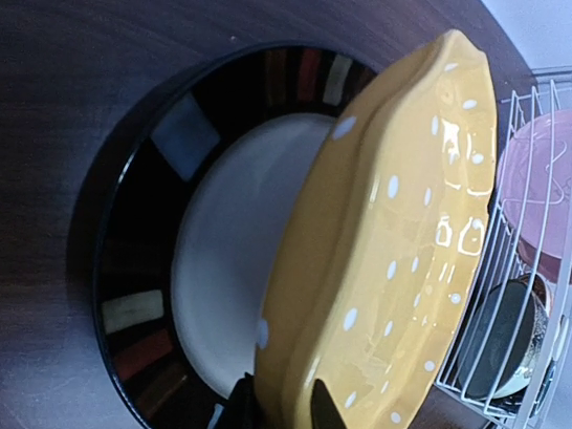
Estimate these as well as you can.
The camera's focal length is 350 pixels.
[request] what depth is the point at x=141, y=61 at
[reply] 130 mm
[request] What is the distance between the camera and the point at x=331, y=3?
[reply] 195 mm
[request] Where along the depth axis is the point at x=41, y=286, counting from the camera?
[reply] 112 mm
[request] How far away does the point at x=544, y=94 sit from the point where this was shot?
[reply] 610 mm
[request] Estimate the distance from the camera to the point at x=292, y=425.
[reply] 66 mm
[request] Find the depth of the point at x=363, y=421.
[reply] 157 mm
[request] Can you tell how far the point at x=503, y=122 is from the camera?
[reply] 399 mm
